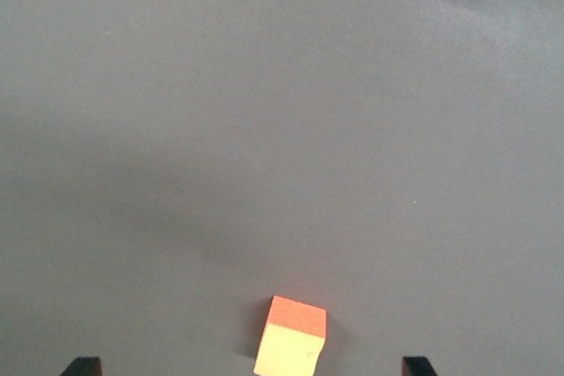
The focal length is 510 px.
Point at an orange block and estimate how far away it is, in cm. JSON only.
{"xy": [296, 325], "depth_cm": 52.2}
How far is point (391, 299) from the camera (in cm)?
55.3
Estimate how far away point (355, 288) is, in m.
0.554
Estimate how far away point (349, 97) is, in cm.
50.2
